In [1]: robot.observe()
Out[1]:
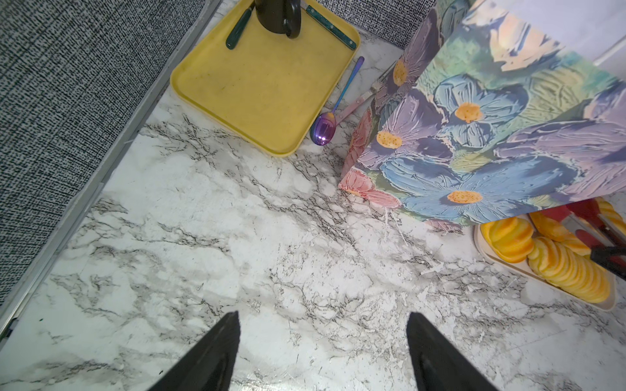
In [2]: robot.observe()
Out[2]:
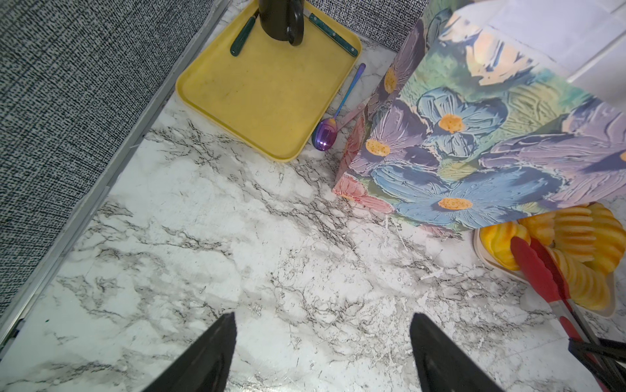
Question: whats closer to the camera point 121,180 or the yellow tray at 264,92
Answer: point 121,180

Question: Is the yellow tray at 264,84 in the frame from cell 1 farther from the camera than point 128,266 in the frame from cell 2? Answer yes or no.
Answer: yes

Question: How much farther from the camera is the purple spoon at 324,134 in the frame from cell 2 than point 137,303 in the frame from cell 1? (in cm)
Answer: 9.7 centimetres

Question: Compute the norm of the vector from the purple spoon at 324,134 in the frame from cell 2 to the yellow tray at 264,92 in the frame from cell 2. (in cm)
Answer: 12.8 centimetres

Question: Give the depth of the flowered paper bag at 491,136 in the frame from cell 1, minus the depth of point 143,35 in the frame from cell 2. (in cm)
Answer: -16.1 centimetres

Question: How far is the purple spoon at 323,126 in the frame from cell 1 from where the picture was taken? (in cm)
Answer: 36.3 centimetres

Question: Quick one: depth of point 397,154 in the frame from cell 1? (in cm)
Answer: 23.3 centimetres

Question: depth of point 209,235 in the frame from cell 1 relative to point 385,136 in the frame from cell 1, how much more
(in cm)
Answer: 8.9 centimetres

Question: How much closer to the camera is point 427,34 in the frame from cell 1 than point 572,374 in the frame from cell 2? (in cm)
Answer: 19.7 centimetres

